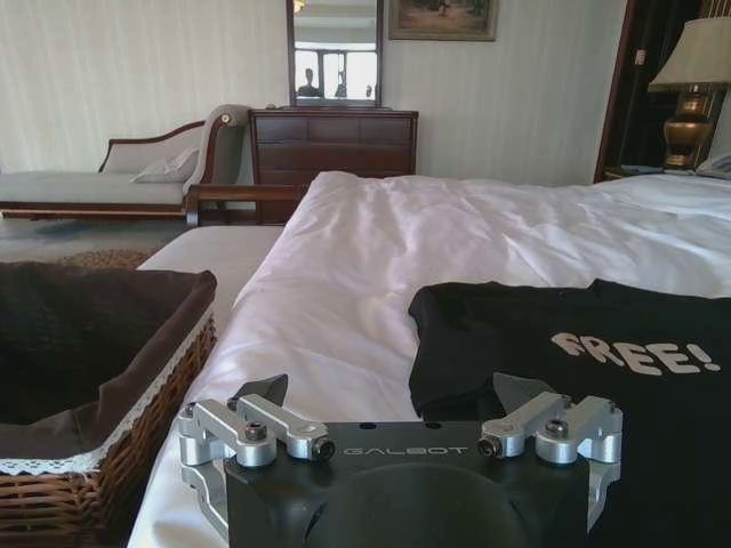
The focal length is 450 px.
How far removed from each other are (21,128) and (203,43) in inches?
61.24

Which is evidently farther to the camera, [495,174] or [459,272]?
[495,174]

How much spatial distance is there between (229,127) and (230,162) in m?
0.308

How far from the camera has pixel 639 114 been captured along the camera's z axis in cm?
334.5

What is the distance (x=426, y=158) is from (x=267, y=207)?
132.5 cm

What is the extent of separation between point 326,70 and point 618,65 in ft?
7.126

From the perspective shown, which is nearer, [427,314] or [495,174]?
[427,314]

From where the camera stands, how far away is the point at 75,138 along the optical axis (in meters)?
3.431

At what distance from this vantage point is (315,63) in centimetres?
330.0

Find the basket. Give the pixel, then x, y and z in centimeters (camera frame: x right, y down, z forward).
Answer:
(91, 343), at (-37.6, 8.6, 61.0)

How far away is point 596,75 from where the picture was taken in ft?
11.262

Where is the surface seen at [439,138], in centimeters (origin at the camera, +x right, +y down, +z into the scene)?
(56.5, -111.7, 355.2)

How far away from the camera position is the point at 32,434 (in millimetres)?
312

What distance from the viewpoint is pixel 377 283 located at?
27.07 inches

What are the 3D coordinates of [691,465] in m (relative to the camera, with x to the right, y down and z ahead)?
(0.245, 0.141, 0.338)

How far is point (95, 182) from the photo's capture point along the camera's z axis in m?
2.940

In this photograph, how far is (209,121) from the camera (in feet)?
9.064
